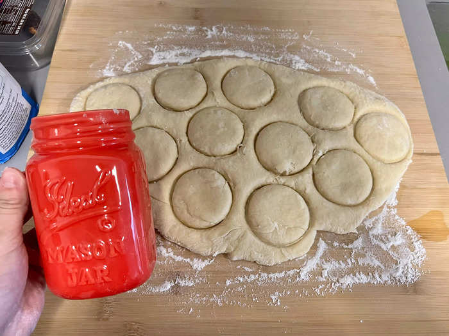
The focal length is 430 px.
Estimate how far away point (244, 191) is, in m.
0.448
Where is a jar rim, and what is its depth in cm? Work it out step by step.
Location: (81, 130)
Edges: (33, 134), (131, 124)
Span in pixels = sqrt((131 - 33)^2 + (134 - 124)^2) = 99 px
Real span ≈ 7.2 cm
Depth = focal length * real span / span in pixels = 430 * 7.2 / 99 = 31.3 cm
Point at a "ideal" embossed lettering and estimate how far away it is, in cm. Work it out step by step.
Location: (70, 201)
Edges: (43, 209), (110, 178)
Span in pixels = sqrt((110 - 43)^2 + (209 - 178)^2) = 74 px
Real span ≈ 5.3 cm
Depth = focal length * real span / span in pixels = 430 * 5.3 / 74 = 30.8 cm
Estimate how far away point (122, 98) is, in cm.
47.8
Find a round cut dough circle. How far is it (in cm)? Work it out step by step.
Location: (278, 215)
Edges: (252, 194), (302, 235)
Span in pixels = sqrt((302 - 252)^2 + (235 - 194)^2) = 65 px
Real span ≈ 6.6 cm
Depth = focal length * real span / span in pixels = 430 * 6.6 / 65 = 43.7 cm
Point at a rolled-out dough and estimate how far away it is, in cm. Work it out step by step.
Location: (258, 153)
Edges: (70, 109), (401, 173)
Span in pixels = sqrt((401 - 70)^2 + (173 - 109)^2) = 337 px
Real span ≈ 36.3 cm
Depth = focal length * real span / span in pixels = 430 * 36.3 / 337 = 46.3 cm
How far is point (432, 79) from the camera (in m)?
0.564
